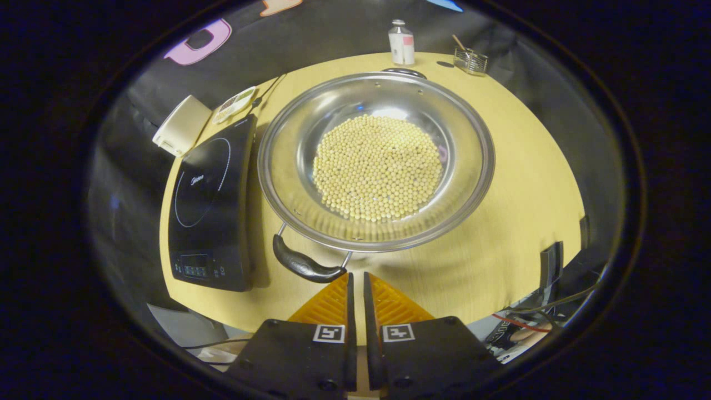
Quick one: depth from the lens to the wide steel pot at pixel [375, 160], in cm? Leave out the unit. 22.5
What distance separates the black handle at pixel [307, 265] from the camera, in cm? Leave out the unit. 15.1
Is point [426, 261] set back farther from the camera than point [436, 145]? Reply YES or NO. NO
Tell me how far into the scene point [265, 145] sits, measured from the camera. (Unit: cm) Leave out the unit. 19.4
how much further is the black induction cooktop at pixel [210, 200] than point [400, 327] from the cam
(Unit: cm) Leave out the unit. 15.1
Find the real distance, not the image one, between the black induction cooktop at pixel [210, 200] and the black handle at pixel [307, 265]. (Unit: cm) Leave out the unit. 21.0
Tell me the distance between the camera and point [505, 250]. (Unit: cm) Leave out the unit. 16.6
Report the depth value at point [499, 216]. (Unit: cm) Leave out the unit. 18.2
